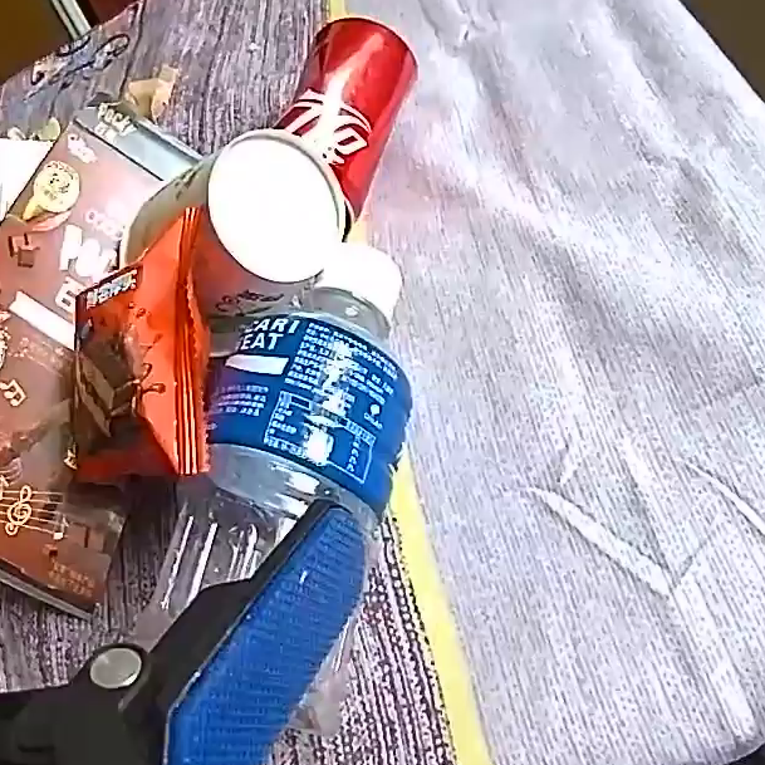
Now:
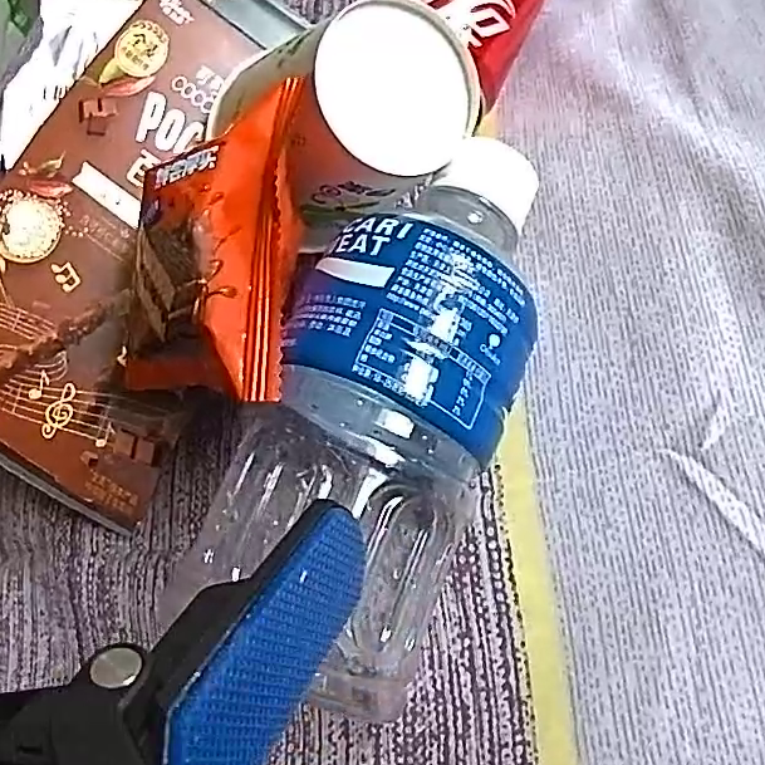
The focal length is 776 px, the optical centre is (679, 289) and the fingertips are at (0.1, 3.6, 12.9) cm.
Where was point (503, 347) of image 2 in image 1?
[383, 414]
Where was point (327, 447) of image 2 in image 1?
[250, 508]
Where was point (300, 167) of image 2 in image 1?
[205, 283]
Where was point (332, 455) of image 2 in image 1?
[255, 514]
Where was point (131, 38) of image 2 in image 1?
[46, 178]
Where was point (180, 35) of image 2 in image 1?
[88, 173]
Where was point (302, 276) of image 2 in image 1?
[214, 374]
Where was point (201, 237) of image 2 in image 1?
[131, 346]
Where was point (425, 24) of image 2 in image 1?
[294, 151]
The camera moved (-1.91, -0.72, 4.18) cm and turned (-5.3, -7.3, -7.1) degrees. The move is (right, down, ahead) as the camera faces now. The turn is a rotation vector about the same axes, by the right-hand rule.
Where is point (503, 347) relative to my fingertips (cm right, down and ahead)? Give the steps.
Match in image 1: (383, 414)
Lens distortion: too large to triangulate
Depth by eye ≈ 19.0 cm
Right of the camera = (x − centre x) × depth / focal length = (503 − 679) × 19.0 / 776 = -4.3 cm
Down from the camera = (y − centre y) × depth / focal length = (347 − 289) × 19.0 / 776 = 1.4 cm
From the fingertips = (right, down, depth) − fingertips = (-4.3, 1.4, 19.0) − (0.1, 3.6, 12.9) = (-4.4, -2.2, 6.1) cm
Between the fingers? no
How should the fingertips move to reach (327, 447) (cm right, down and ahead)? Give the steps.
Match in image 1: (250, 508)
Lens distortion: too large to triangulate
Depth by eye ≈ 15.9 cm
Right of the camera ≈ -7.9 cm
Down from the camera ≈ 3.6 cm
From the fingertips = (right, down, depth) − fingertips = (-7.9, 3.6, 15.9) − (0.1, 3.6, 12.9) = (-8.0, 0.0, 3.0) cm
Between the fingers? no
